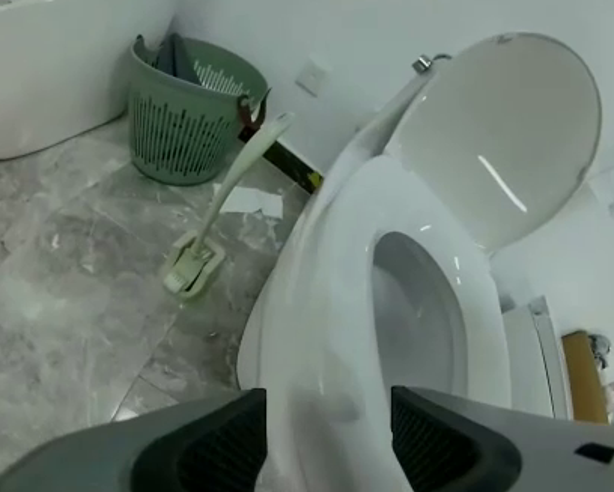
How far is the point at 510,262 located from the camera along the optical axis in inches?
29.33

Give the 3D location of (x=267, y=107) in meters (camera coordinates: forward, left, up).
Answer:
(0.798, 0.153, 0.516)

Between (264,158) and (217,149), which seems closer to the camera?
(217,149)

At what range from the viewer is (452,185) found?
14.38 inches

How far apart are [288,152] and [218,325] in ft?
2.238

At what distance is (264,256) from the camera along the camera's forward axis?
67.6 centimetres

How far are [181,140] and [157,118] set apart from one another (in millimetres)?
78

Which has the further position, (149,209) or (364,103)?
(364,103)

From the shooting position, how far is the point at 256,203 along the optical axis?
772 mm

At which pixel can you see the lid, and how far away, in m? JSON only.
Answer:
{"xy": [512, 121], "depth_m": 0.286}

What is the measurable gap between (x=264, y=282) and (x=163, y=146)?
17.37 inches

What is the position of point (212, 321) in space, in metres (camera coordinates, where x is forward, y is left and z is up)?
(0.502, 0.225, -0.172)

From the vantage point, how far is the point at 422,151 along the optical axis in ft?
1.161

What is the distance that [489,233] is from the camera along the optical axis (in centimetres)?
37.6

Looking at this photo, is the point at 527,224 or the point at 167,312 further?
the point at 167,312

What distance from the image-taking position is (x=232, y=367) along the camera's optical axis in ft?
1.524

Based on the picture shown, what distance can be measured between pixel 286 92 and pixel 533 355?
1296 millimetres

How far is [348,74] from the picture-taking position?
25.00 inches
